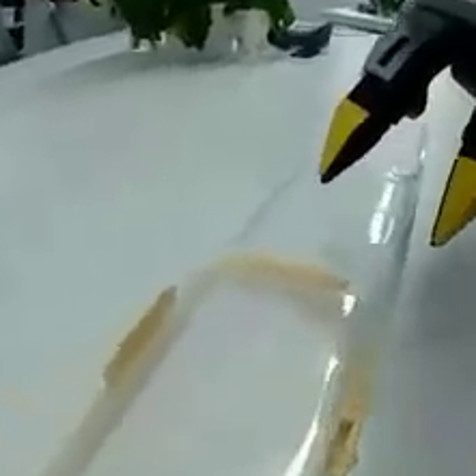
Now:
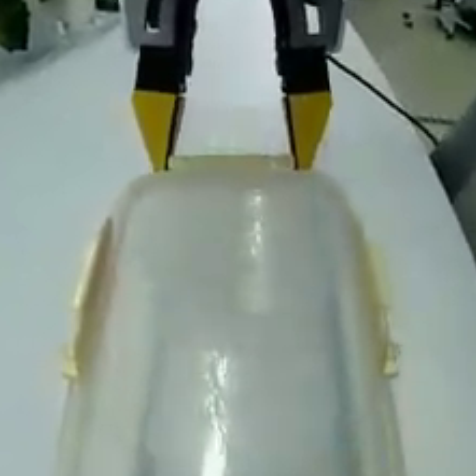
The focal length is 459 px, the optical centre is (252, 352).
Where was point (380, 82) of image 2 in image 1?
out of view
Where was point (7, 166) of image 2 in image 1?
[167, 114]
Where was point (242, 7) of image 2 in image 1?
hidden
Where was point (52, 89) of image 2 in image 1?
[216, 82]
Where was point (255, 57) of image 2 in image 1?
hidden
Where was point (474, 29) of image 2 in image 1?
out of view
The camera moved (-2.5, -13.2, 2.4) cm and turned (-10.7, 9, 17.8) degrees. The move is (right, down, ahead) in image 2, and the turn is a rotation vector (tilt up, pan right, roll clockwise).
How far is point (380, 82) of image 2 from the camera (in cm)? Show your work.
In image 1: out of view, so can't triangulate
Depth by eye: about 46.4 cm
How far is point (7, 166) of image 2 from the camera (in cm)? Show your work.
In image 1: (167, 114)
Lens distortion: too large to triangulate
Depth by eye: about 39.4 cm
